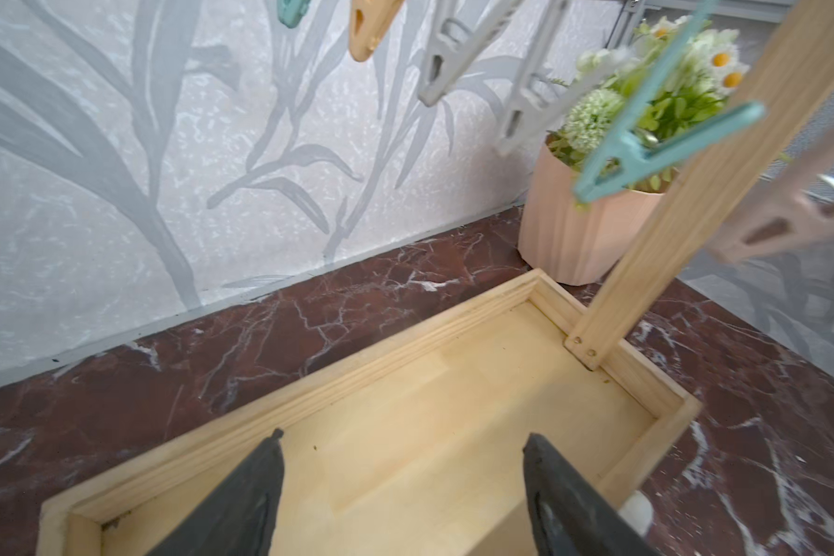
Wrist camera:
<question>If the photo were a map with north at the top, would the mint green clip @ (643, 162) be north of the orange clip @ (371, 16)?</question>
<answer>No.</answer>
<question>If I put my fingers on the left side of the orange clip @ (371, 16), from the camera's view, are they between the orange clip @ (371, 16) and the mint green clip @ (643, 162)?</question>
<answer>No.</answer>
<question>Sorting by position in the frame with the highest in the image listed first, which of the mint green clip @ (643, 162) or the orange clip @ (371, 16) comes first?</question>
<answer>The orange clip.</answer>
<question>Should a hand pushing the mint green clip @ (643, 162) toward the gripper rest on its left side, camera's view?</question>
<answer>No.</answer>
